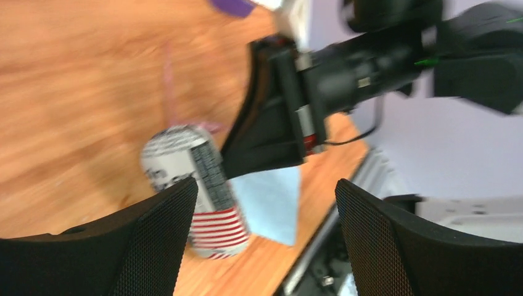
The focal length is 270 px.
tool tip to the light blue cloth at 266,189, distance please 25.5 centimetres
